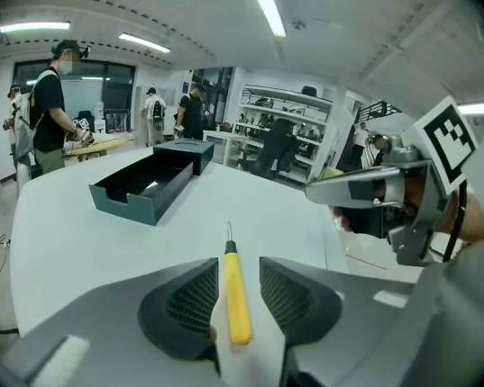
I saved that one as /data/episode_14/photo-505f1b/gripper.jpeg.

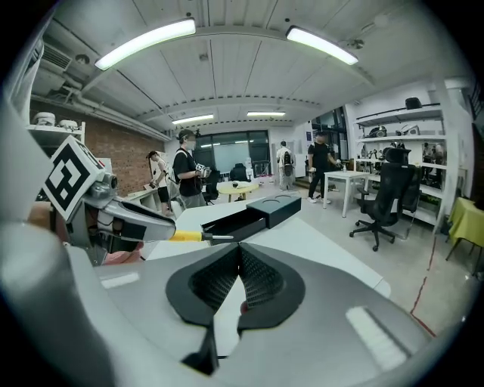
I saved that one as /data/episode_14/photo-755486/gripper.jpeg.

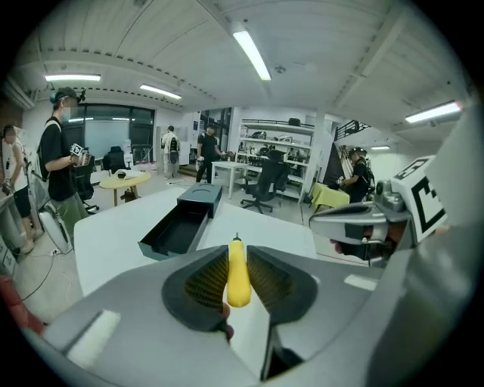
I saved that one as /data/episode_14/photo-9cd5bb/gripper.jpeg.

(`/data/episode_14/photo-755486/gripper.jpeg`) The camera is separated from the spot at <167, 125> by 344.4 cm.
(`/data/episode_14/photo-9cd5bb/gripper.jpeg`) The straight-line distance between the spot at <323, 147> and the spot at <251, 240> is 578.8 cm.
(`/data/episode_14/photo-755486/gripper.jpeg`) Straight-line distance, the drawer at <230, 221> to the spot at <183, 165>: 103.7 cm.
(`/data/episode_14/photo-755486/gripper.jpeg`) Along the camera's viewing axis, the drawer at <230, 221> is 48.9 cm out.
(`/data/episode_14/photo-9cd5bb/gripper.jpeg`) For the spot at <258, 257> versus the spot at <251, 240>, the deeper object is the spot at <251, 240>.
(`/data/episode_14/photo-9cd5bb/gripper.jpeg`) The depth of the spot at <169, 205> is 49.8 cm.
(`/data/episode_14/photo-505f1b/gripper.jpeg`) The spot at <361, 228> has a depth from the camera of 15.0 cm.
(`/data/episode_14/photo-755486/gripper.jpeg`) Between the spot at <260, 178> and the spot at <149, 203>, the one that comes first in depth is the spot at <149, 203>.
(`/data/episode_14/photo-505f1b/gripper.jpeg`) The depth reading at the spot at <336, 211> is 16.2 cm.
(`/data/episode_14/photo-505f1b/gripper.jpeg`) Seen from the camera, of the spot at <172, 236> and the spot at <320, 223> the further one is the spot at <320, 223>.
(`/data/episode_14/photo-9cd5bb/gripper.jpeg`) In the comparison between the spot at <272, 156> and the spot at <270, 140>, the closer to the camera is the spot at <272, 156>.
